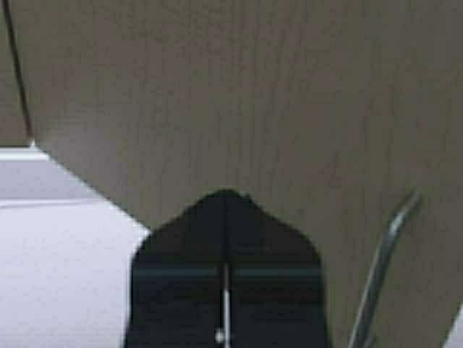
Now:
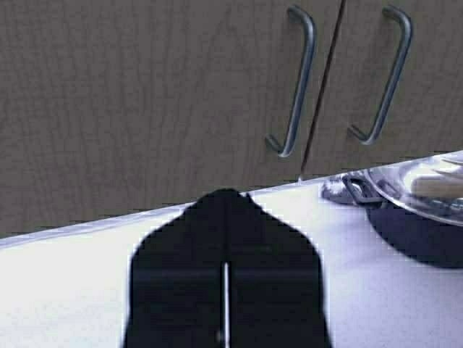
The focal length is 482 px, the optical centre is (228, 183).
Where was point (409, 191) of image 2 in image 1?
out of view
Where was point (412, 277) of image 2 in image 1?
out of view
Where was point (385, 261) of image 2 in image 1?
out of view
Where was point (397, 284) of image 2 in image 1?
out of view
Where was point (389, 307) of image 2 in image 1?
out of view
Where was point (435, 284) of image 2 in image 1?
out of view
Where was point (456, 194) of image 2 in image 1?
out of view
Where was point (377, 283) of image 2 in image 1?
out of view
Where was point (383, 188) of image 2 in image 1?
out of view
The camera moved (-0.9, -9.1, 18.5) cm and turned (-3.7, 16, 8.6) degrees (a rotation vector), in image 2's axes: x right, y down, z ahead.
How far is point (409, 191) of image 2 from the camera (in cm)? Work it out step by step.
Match in image 1: out of view, so can't triangulate
Estimated depth ~ 77.0 cm
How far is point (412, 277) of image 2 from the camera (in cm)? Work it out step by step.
Match in image 1: out of view, so can't triangulate
Estimated depth ~ 78.6 cm
